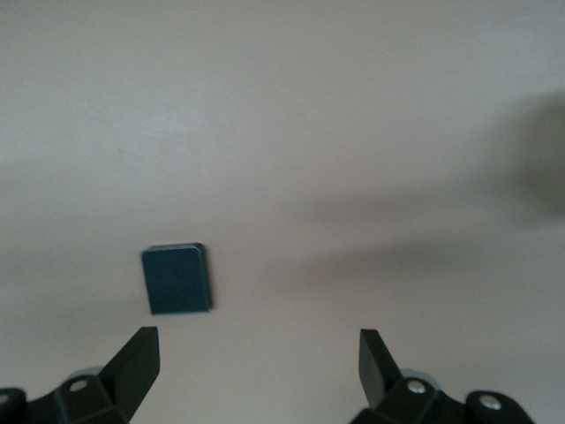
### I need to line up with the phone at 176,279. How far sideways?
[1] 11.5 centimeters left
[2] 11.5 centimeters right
[1] 11.5 centimeters left

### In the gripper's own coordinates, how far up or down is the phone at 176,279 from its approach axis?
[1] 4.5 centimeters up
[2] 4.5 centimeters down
[2] 4.5 centimeters down

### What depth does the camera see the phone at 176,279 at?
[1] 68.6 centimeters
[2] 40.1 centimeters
[2] 40.1 centimeters

